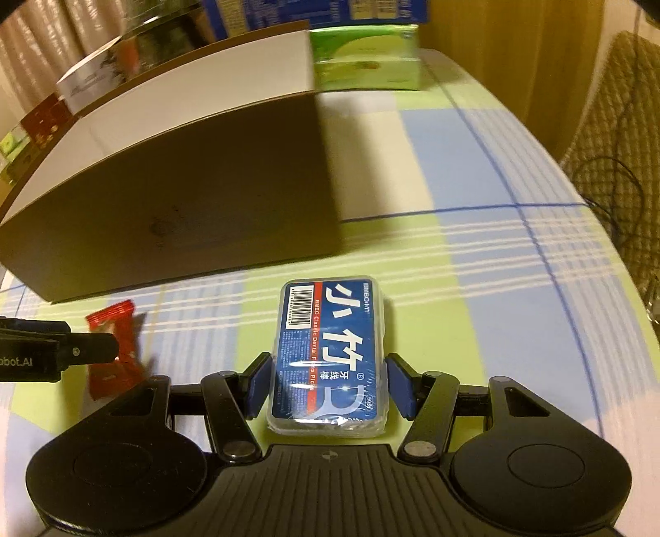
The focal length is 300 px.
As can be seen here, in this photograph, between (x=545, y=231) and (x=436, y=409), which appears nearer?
(x=436, y=409)

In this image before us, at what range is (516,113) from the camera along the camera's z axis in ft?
1.848

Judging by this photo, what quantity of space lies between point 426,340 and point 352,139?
21.6 cm

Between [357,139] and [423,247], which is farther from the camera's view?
[357,139]

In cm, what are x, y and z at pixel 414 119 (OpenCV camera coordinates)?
(9.5, -18.4, 29.7)

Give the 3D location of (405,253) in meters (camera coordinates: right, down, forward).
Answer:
(0.053, -0.023, 0.208)

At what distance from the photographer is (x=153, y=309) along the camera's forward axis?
21.6cm

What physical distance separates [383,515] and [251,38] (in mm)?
391

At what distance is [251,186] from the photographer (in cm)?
15.7

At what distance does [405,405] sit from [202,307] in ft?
0.532

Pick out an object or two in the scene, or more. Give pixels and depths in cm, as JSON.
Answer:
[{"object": "brown box", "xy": [186, 190], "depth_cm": 15.2}, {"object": "green package", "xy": [367, 58], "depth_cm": 30.8}, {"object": "blue label", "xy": [330, 355], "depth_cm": 12.6}]

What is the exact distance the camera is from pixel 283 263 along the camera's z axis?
0.218m

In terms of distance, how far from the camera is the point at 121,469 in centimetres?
4.2

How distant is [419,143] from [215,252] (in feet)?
0.711

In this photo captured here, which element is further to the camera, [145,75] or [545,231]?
[145,75]

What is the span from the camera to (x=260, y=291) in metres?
0.209

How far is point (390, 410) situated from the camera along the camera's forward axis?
13.8 centimetres

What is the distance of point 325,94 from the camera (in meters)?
0.358
